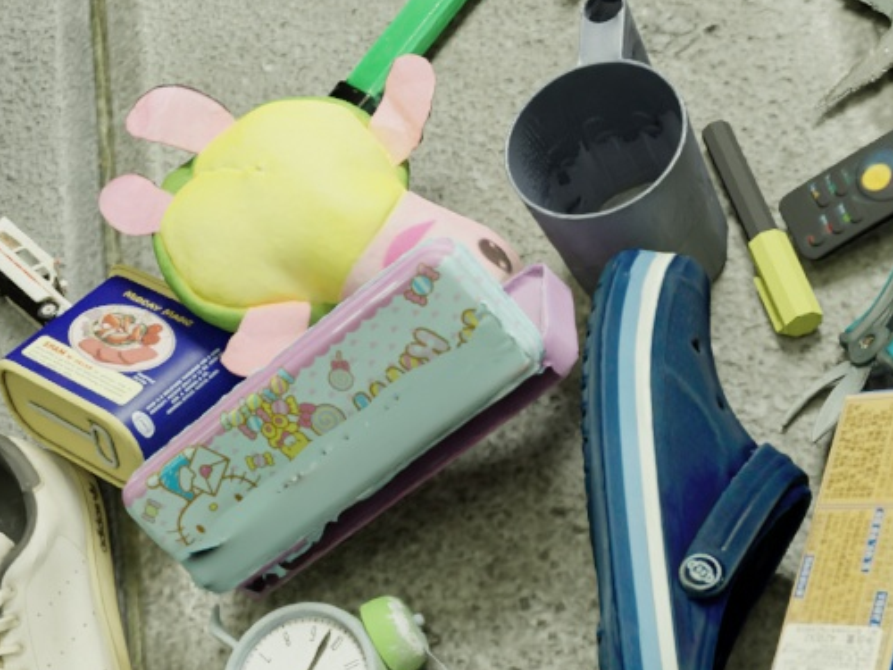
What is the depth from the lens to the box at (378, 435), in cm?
74.3
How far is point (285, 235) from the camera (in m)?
0.782
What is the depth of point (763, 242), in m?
0.775
